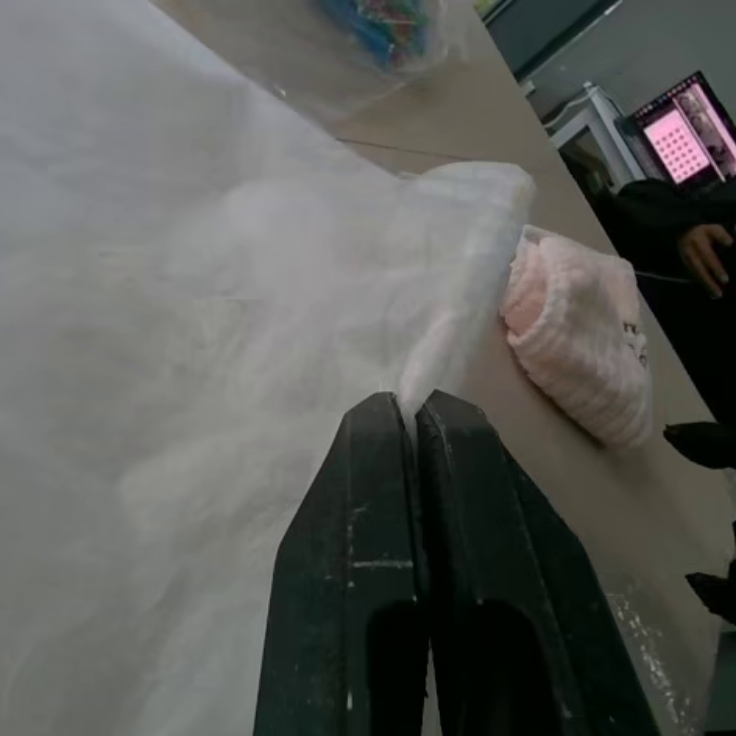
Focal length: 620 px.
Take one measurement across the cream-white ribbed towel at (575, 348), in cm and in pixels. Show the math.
Real size ≈ 12.1 cm
Edge pixels: (563, 238), (584, 427)
Size in the image = √((584 - 563)² + (427 - 238)²) = 190 px
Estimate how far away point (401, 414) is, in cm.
8.6
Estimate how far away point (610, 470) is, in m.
0.396
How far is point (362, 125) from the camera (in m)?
0.354
